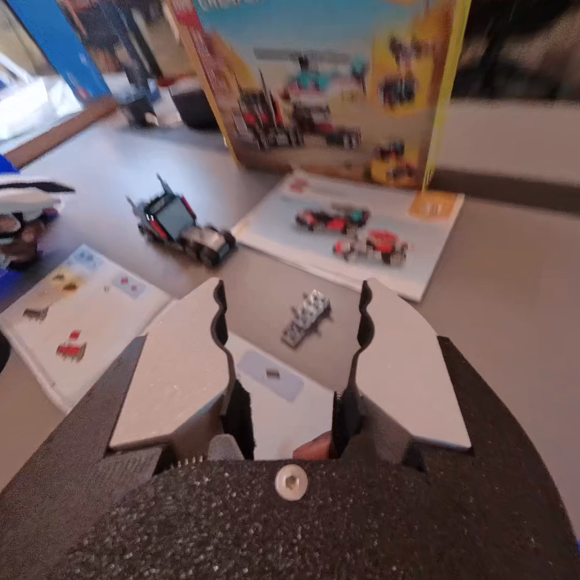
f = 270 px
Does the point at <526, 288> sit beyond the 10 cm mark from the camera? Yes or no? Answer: Yes
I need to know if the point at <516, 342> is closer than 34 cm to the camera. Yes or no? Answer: Yes
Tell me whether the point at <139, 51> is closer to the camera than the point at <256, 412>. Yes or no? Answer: No
